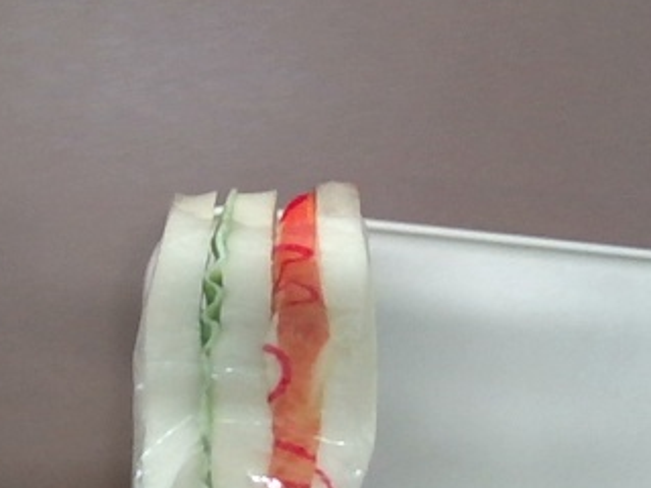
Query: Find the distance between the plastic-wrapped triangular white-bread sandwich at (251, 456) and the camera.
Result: Close to 15 cm.
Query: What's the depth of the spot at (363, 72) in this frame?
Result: About 33 cm from the camera.
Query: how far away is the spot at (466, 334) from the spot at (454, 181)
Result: 6 cm
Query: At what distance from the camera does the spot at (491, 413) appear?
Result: The camera is 34 cm from the spot at (491, 413).
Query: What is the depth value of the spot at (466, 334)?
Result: Maybe 34 cm.
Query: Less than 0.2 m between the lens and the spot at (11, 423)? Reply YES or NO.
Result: NO.
